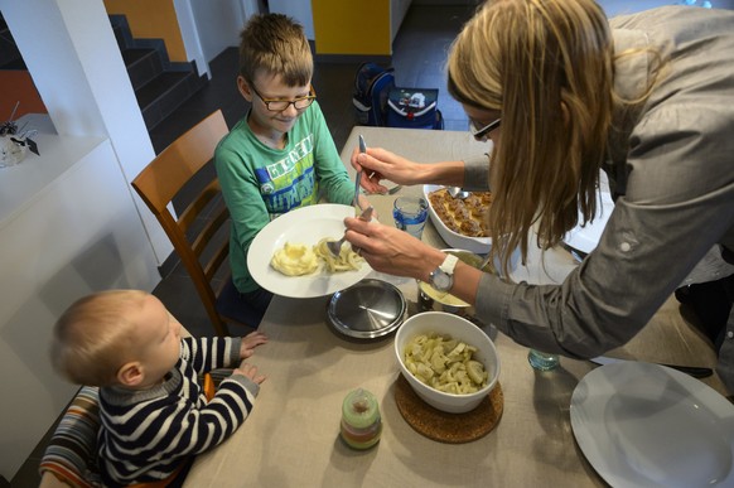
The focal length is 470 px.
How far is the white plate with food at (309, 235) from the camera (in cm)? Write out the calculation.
Edge pixels: (247, 269), (372, 269)
Actual size ~ 34.4 cm
Size in pixels = 372 - 247 = 125 px
Depth = focal length * actual size / size in pixels = 470 * 34.4 / 125 = 129.3 cm
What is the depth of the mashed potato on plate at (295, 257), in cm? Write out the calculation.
Edge pixels: (270, 260), (319, 260)
Actual size ~ 12.7 cm
Size in pixels = 319 - 270 = 49 px
Depth = focal length * actual size / size in pixels = 470 * 12.7 / 49 = 121.8 cm
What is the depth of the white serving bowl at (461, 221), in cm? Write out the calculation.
Edge pixels: (425, 186), (488, 255)
Actual size ~ 26.8 cm
Size in pixels = sqrt((488 - 425)**2 + (255 - 186)**2) = 93 px
Depth = focal length * actual size / size in pixels = 470 * 26.8 / 93 = 135.4 cm
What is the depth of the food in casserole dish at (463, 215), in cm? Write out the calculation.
Edge pixels: (428, 198), (490, 198)
Actual size ~ 19.0 cm
Size in pixels = 490 - 428 = 62 px
Depth = focal length * actual size / size in pixels = 470 * 19.0 / 62 = 144.0 cm
